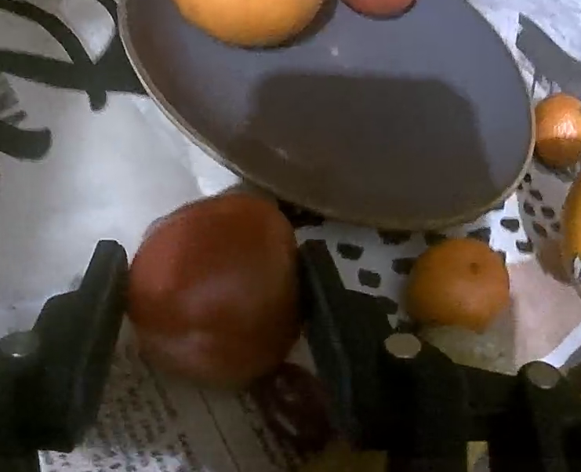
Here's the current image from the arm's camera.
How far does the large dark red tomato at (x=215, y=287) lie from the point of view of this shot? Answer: Looks like 0.096m.
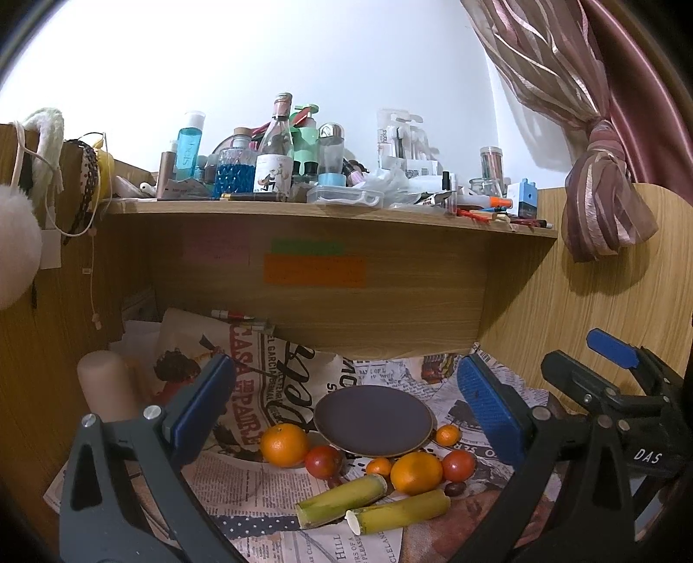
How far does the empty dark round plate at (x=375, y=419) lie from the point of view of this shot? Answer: Looks like 0.405m.
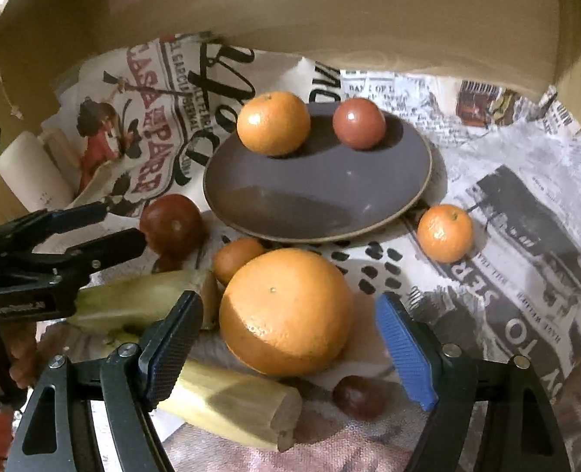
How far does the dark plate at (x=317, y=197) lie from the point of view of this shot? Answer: Looks like 0.202m.
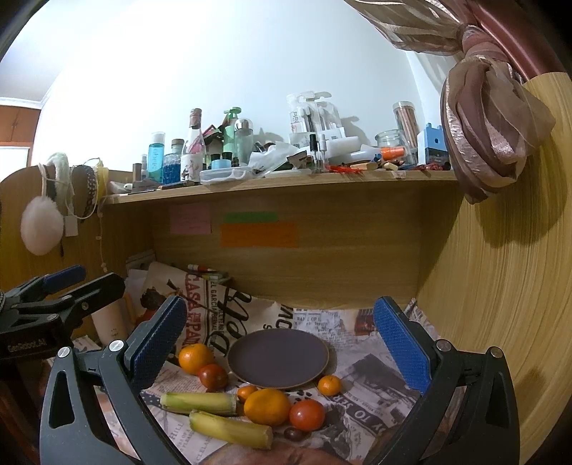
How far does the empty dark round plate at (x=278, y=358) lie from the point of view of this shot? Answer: Looks like 0.390m.
